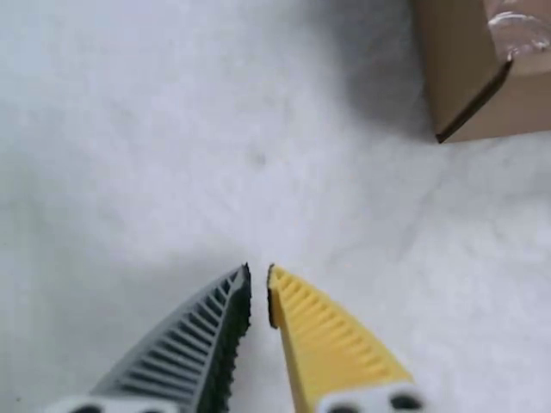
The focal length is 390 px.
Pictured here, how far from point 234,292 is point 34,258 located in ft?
0.32

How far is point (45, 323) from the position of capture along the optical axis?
0.510 ft

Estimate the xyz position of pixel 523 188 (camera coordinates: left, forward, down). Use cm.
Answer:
(-9.0, 14.2, -0.7)

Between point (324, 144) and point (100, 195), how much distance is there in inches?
3.66

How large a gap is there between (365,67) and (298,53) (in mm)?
28

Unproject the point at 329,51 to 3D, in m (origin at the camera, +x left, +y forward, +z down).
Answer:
(-0.022, 0.159, -0.064)

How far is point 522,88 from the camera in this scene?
0.09m

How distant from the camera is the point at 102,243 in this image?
6.14 inches

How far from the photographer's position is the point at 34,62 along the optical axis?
0.17 meters

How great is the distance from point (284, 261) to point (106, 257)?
0.07 meters

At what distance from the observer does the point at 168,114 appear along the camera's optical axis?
161 millimetres

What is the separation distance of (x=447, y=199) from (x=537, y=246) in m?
0.04

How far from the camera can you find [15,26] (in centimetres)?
17.6

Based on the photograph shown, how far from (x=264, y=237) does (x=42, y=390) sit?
0.345ft

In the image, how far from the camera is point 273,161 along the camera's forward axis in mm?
154

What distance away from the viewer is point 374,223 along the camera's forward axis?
5.74 inches

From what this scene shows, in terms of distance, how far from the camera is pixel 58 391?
0.15 meters

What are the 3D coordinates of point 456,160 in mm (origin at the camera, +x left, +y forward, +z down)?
(-68, 146, -18)
